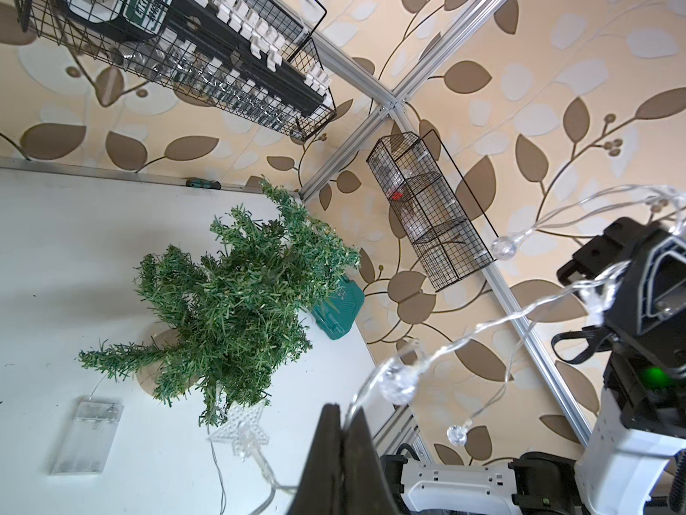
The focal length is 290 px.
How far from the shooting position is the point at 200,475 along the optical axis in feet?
1.490

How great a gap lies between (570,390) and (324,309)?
0.589 meters

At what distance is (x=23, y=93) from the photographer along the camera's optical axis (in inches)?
16.59

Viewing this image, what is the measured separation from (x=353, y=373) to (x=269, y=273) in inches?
23.51

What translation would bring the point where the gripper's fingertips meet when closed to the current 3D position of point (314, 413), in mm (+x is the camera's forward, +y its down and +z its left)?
(550, 278, 64)

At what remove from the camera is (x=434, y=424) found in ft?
2.783

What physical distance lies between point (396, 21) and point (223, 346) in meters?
0.682

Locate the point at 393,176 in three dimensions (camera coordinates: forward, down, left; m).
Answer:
(0.685, -0.182, -0.120)

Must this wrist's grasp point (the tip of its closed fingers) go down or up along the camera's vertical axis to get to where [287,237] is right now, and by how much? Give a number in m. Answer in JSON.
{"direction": "up", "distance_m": 0.072}

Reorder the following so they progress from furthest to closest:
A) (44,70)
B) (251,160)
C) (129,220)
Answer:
(251,160), (129,220), (44,70)

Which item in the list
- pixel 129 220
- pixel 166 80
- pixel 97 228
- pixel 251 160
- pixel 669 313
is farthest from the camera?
pixel 251 160

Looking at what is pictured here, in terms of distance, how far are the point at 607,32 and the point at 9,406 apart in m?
1.122

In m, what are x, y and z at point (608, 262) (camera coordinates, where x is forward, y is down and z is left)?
(0.252, 0.004, -0.233)

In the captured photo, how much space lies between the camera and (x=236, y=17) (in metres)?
0.326

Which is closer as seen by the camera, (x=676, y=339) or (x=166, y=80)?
(x=676, y=339)

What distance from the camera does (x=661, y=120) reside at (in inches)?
20.75

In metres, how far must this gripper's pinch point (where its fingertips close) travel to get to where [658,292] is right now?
0.253

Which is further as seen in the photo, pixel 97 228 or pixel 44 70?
pixel 97 228

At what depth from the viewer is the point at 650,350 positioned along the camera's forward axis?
20.8 centimetres

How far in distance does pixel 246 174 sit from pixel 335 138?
0.284 m

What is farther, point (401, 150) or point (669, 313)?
point (401, 150)

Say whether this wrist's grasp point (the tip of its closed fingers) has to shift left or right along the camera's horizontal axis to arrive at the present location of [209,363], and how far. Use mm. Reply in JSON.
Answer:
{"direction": "left", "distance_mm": 159}

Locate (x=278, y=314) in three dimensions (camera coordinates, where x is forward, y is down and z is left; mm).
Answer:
(324, 60, 72)

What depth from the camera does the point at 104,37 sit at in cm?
29.7

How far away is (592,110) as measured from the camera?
0.582m

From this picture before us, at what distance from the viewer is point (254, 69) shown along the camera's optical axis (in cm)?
37.8

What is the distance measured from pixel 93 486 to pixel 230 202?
0.569 m
